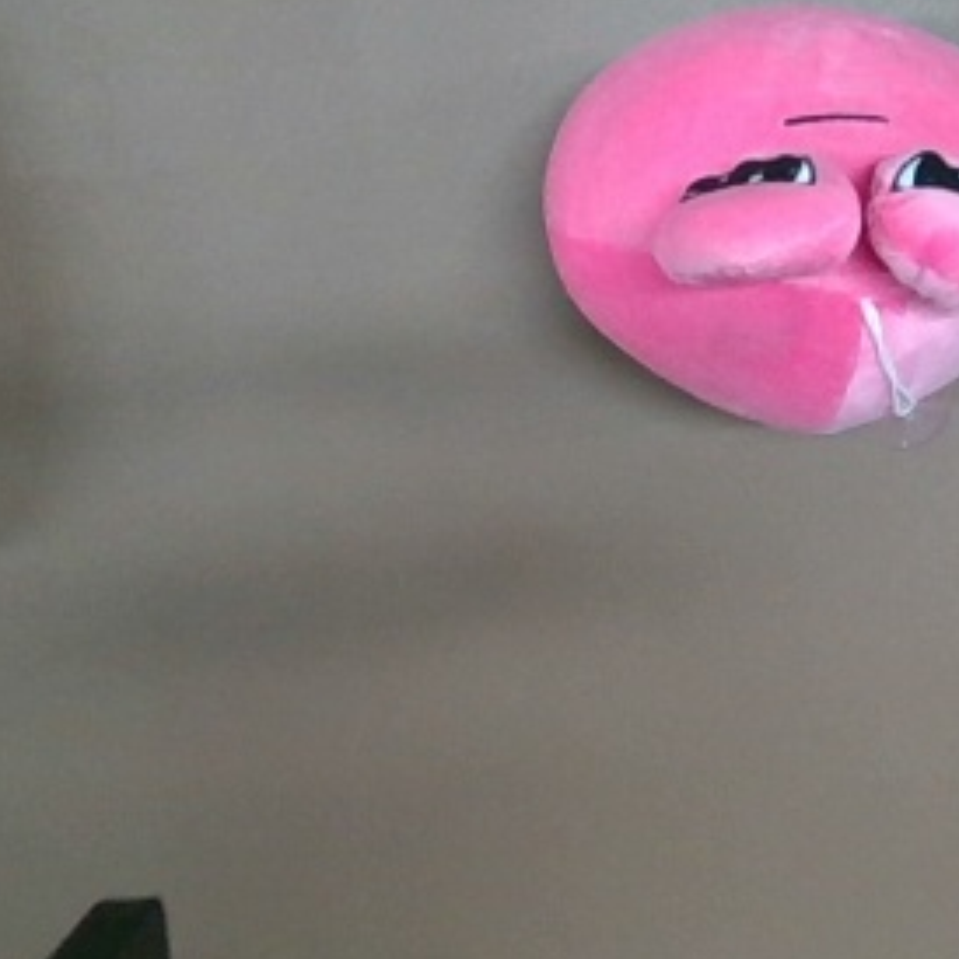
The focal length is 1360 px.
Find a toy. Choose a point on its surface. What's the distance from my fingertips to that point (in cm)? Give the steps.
Where the fingertips would meet: at (570, 919), depth ~ 16.4 cm
Toy: at (803, 208), depth ~ 39.1 cm
Forward = object depth - fingertip depth = 39.1 - 16.4 = 22.7 cm
Right of the fingertips ~ 5.2 cm
Down from the fingertips ~ -12.2 cm
Total distance = sqrt(forward**2 + right**2 + down**2) = sqrt(22.7**2 + 5.2**2 + (-12.2)**2) = 26.3 cm
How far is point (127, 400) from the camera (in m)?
0.599
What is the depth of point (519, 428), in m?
0.596
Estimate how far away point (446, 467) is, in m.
0.601
